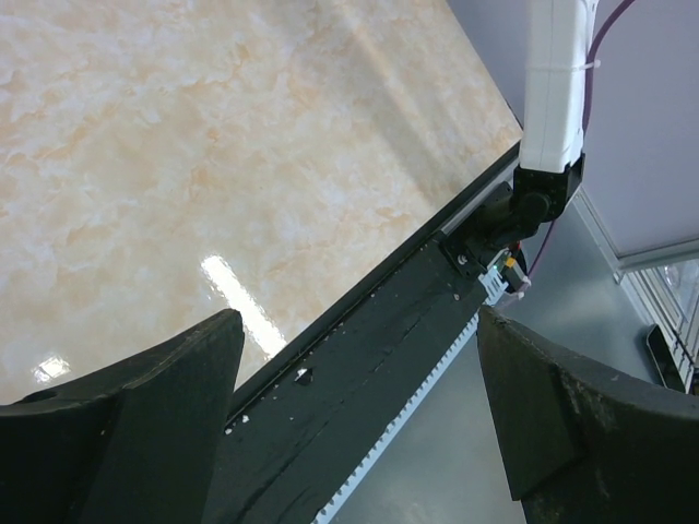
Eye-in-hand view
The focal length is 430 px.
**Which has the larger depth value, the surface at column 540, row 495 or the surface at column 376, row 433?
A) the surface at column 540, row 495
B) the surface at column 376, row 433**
B) the surface at column 376, row 433

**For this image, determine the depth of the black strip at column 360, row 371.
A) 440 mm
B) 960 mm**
A) 440 mm

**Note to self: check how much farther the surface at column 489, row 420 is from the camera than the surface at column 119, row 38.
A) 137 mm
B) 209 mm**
A) 137 mm

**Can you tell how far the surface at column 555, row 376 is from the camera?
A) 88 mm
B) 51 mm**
A) 88 mm

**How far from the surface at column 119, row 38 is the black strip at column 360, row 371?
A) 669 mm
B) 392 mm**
B) 392 mm

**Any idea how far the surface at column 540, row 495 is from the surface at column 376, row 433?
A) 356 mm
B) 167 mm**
A) 356 mm

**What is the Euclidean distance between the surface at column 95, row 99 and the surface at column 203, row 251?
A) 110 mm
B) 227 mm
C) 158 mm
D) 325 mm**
C) 158 mm

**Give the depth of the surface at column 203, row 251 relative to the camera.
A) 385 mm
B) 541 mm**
A) 385 mm

